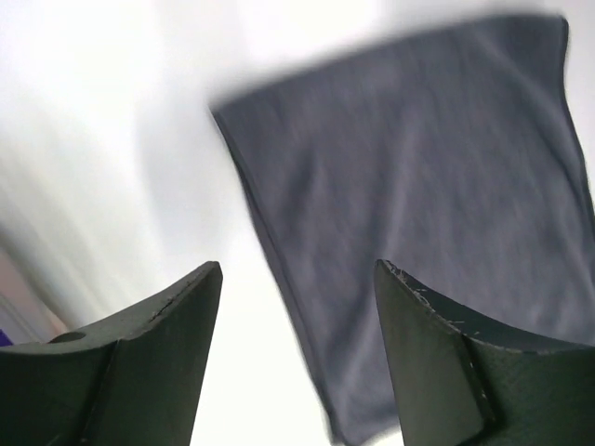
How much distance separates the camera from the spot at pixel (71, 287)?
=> Approximately 26.4 cm.
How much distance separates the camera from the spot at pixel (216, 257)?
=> Approximately 28.9 cm.
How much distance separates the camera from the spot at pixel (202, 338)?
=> Approximately 12.2 cm.
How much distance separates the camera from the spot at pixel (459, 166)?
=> Approximately 30.9 cm.
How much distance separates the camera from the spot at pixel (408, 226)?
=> Approximately 30.8 cm.
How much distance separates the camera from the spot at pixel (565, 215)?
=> Approximately 33.2 cm.
